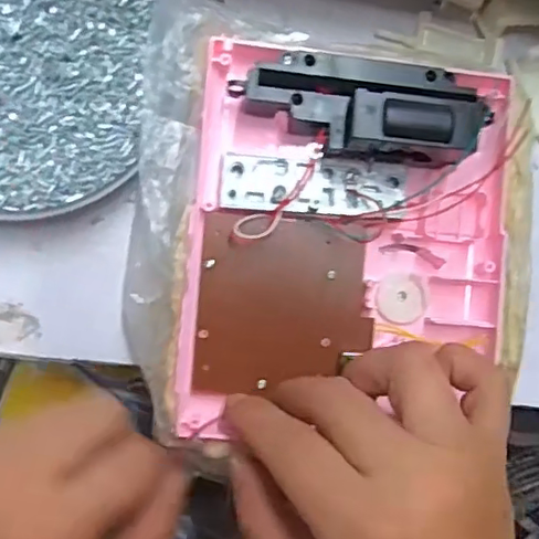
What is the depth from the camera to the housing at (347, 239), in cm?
26.0
